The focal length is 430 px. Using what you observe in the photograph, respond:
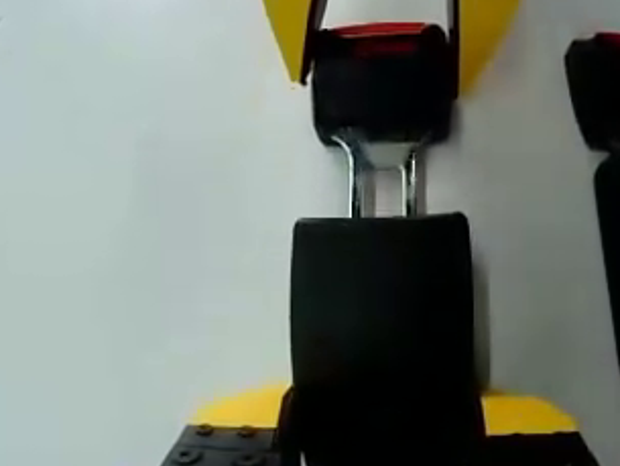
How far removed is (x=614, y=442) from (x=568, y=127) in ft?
0.41

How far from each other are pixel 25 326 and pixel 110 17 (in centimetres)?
18.7

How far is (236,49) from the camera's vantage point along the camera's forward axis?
193 millimetres

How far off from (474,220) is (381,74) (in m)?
0.06

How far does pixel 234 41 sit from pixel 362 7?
2.56 inches

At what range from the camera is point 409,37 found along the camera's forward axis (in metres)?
0.14

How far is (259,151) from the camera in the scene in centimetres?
17.2

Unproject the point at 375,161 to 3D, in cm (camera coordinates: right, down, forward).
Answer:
(2.3, -2.5, 15.2)

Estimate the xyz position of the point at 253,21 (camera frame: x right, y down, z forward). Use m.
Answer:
(-0.032, -0.104, 0.197)

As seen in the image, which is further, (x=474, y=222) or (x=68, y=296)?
(x=68, y=296)

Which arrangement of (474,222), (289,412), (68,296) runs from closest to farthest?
1. (289,412)
2. (474,222)
3. (68,296)

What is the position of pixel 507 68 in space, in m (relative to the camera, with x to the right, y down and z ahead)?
(0.082, -0.069, 0.159)

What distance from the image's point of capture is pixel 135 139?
0.19 meters

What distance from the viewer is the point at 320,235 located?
0.387 ft

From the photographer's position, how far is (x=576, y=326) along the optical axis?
12.5 centimetres

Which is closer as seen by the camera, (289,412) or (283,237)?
(289,412)

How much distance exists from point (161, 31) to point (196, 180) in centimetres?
10.1

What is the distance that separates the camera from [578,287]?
128mm

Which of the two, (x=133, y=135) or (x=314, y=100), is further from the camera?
(x=133, y=135)

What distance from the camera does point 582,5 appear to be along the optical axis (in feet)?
0.52

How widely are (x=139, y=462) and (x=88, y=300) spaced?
71mm

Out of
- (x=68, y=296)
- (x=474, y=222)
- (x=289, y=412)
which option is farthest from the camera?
(x=68, y=296)

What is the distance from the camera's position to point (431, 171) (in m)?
0.15
